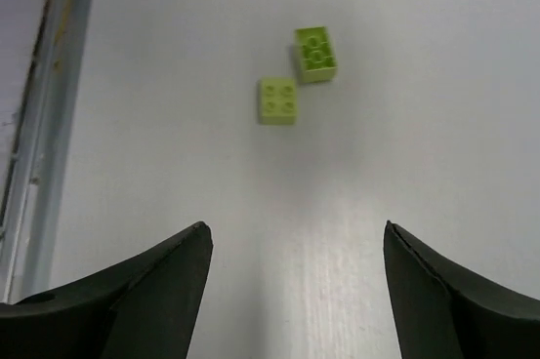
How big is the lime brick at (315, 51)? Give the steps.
Actual size: about 5.2 cm
Opposite edges: (312, 28), (320, 81)
Size in pixels = sqrt((320 - 312)^2 + (81 - 28)^2) = 54 px
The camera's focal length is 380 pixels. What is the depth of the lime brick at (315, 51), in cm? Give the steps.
Distance from the camera = focal length * actual size / size in pixels = 380 * 5.2 / 54 = 36.6 cm
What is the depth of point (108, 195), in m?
0.318
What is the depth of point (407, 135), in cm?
37.3
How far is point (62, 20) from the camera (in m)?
0.358
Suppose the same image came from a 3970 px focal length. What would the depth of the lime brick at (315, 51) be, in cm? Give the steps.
Distance from the camera = focal length * actual size / size in pixels = 3970 * 5.2 / 54 = 382.3 cm
